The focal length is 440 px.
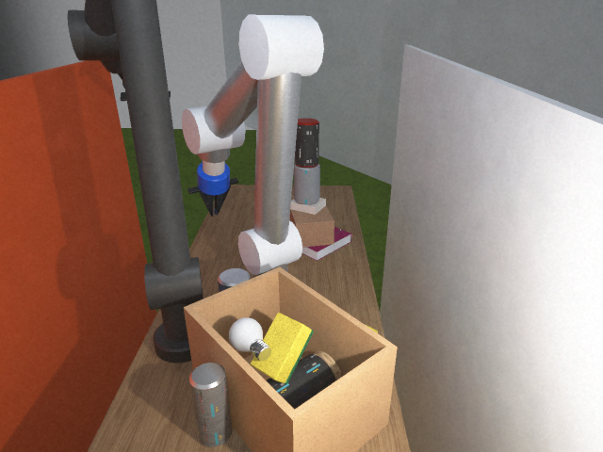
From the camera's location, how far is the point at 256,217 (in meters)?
0.91

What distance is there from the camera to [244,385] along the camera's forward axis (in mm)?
636

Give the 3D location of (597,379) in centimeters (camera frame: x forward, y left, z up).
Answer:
(46.6, -33.2, -17.3)

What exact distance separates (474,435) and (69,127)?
1313 millimetres

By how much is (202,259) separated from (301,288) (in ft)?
1.65

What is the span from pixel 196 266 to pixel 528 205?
0.58 metres

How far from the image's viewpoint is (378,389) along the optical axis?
26.07 inches

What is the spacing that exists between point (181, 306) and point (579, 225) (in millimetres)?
672

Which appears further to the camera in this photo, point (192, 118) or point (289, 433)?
point (192, 118)

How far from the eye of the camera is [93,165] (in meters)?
1.45

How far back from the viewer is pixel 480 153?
80.6 centimetres

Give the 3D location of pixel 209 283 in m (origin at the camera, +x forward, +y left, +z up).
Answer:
(1.115, 0.230, -0.146)

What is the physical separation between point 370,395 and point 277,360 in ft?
0.51

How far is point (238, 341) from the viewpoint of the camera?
2.321ft

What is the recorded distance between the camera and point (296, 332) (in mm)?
698

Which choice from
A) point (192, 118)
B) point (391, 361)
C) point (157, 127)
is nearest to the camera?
point (391, 361)

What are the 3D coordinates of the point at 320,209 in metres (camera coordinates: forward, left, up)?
(1.263, -0.057, 0.048)

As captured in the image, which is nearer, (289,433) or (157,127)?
(289,433)

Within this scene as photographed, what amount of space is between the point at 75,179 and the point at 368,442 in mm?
1122

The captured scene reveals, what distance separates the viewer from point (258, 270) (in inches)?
36.95

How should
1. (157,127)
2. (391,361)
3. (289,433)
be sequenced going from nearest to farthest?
(289,433), (391,361), (157,127)

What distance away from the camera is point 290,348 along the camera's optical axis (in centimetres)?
68.9
